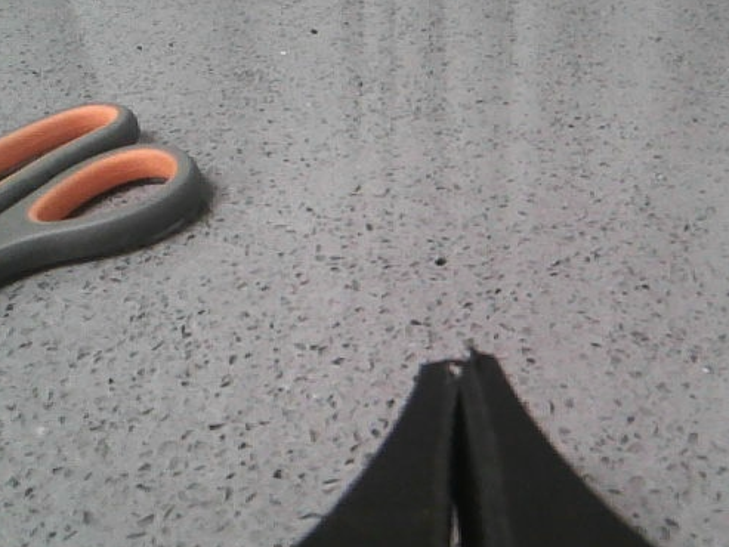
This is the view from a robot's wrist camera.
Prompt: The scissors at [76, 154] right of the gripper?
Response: No.

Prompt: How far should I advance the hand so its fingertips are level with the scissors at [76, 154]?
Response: 5.1 inches.

